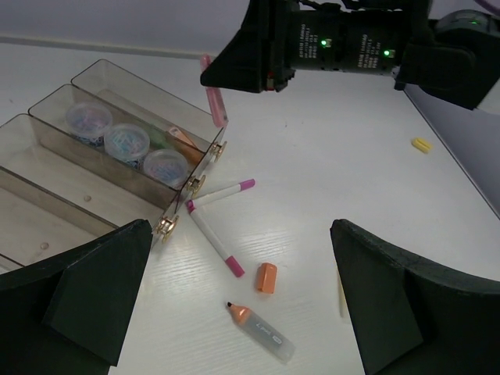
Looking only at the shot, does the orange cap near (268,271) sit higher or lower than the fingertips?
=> lower
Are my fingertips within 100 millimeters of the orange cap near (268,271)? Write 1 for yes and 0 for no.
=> 0
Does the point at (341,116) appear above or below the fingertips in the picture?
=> above
